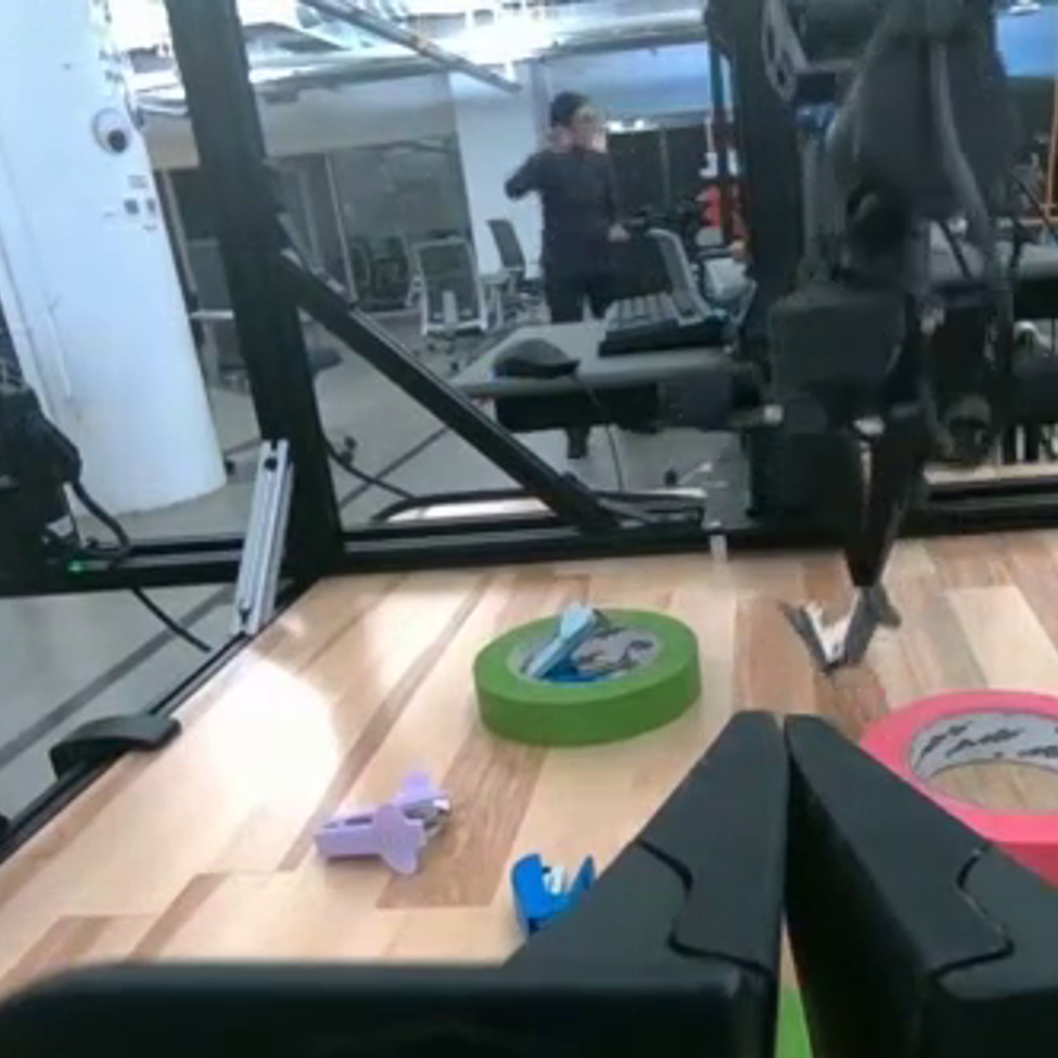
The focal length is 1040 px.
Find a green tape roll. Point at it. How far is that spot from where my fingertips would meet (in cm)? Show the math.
Where the fingertips would meet: at (785, 753), depth ≈ 10.9 cm
Green tape roll: at (607, 712), depth ≈ 50.4 cm
Ahead = object depth − fingertip depth = 50.4 − 10.9 = 39.5 cm
Right of the fingertips ≈ -4.9 cm
Down from the fingertips ≈ 4.7 cm
Straight-line distance = √(ahead² + right² + down²) = √(39.5² + (-4.9)² + 4.7²) = 40.1 cm
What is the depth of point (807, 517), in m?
0.754
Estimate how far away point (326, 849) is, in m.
0.429
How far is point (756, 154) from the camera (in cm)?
67.0
